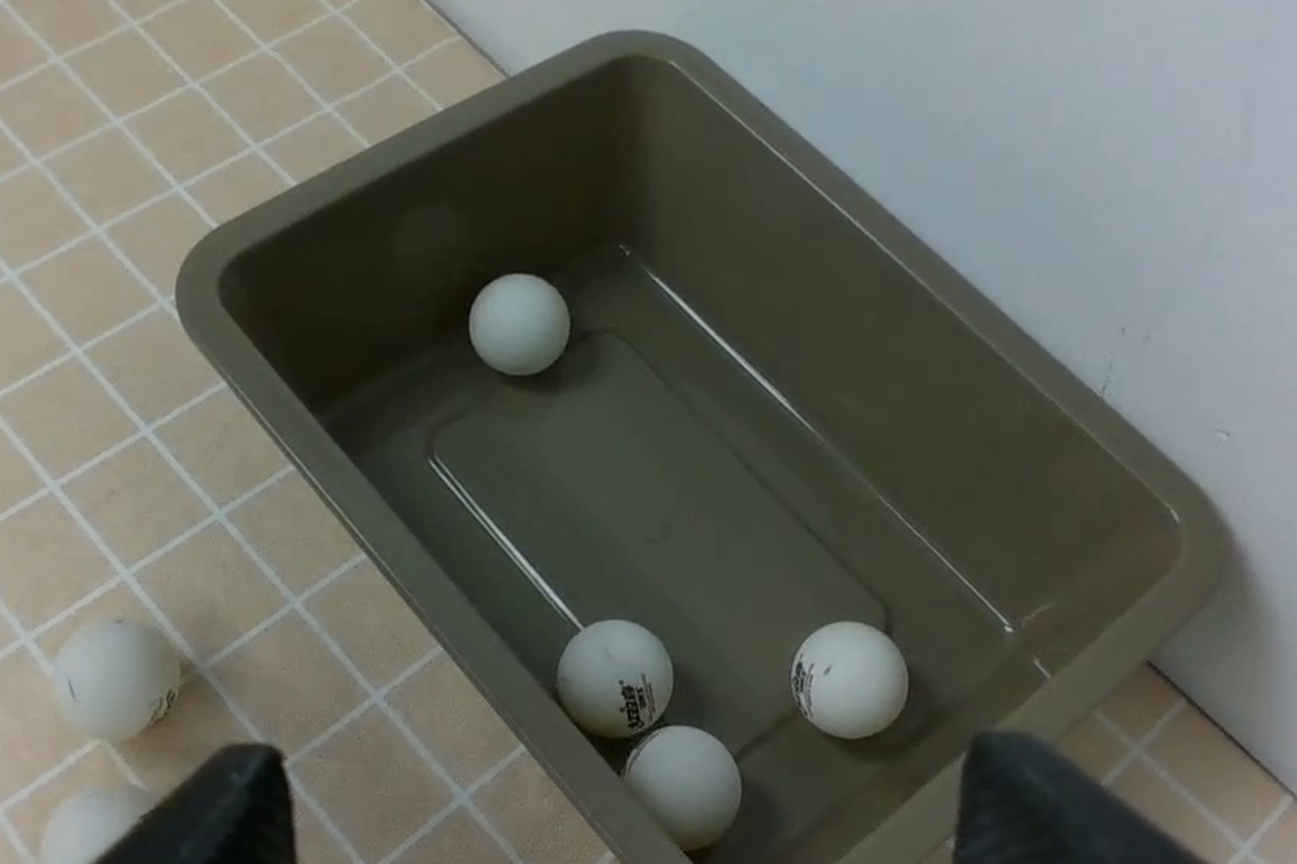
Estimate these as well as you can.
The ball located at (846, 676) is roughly 3.9 centimetres across.
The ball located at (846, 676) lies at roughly 47.6 centimetres from the camera.
